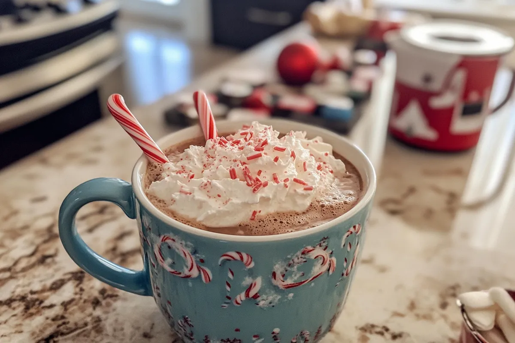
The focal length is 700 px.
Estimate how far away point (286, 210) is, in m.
0.32
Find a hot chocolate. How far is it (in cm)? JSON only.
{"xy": [254, 182], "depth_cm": 31.2}
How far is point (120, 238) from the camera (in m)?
0.42
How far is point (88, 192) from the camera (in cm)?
31.9
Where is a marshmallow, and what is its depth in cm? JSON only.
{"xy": [476, 299], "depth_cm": 34.6}
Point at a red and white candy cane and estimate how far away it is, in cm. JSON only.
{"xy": [134, 129], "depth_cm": 33.4}
